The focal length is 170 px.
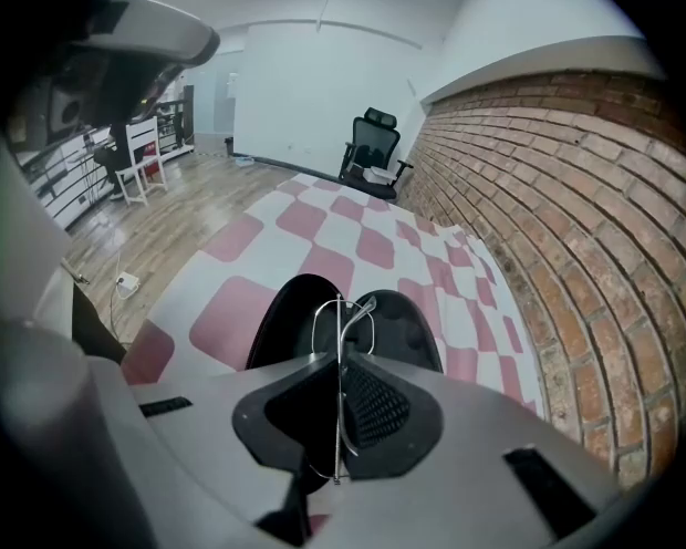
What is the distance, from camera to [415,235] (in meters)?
0.34

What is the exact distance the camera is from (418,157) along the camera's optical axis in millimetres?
1337

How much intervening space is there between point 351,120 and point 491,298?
2437mm

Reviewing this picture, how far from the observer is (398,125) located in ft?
5.11

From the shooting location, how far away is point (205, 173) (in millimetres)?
1631

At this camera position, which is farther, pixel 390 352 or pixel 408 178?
pixel 408 178

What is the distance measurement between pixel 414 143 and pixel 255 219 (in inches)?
89.81

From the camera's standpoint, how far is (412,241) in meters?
0.32

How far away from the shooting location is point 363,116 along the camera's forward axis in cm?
132.6

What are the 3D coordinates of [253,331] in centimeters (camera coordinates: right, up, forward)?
(-8.3, -5.3, 14.1)

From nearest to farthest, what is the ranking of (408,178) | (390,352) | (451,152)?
(390,352) → (451,152) → (408,178)

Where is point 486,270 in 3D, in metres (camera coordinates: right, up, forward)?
(0.362, 0.009, 0.344)

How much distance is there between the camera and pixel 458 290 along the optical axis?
26.0 centimetres

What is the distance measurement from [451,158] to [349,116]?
1.67 meters

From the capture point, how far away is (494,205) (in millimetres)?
430

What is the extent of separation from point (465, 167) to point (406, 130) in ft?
5.12

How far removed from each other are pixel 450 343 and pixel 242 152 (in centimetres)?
331.7

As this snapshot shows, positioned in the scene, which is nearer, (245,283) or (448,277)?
(245,283)

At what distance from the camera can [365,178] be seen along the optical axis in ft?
4.90

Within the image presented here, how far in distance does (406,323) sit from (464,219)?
0.67 meters

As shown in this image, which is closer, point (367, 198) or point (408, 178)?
point (367, 198)

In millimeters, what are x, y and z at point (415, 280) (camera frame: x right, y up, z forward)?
(111, -10, 243)

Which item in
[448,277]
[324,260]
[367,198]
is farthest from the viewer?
[367,198]
